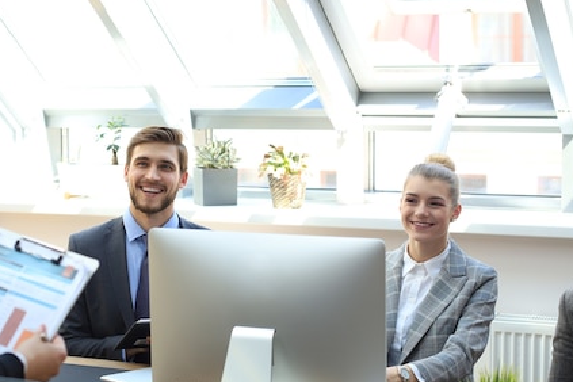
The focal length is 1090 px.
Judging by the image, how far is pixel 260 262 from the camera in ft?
7.51

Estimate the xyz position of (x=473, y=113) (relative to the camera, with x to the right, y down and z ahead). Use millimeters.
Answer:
(783, -326, 4593)

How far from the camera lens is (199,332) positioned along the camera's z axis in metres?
2.38

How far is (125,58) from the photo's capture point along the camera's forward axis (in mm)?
4824

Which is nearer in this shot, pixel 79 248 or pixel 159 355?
pixel 159 355

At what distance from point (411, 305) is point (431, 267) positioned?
0.13 meters

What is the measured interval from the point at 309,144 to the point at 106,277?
187cm

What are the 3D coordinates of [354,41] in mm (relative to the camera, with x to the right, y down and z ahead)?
(287, -634, 4638)

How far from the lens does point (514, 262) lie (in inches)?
169

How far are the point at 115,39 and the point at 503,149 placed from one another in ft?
5.68

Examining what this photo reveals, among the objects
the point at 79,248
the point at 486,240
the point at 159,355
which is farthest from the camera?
the point at 486,240

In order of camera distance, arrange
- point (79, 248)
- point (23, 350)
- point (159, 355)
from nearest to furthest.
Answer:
point (23, 350)
point (159, 355)
point (79, 248)

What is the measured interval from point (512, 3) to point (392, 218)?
3.20 ft

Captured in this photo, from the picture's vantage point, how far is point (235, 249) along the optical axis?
2.32 meters

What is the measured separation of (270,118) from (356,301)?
2.86 meters

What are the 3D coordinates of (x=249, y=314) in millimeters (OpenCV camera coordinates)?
(-77, 261, 2298)

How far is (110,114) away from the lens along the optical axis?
5.33m

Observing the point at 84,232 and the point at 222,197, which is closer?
the point at 84,232

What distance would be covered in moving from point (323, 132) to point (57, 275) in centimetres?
311

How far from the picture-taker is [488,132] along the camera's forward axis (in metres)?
4.66

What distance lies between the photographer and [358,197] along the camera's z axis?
4819mm

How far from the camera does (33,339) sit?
71.5 inches

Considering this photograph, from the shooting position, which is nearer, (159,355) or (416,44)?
(159,355)
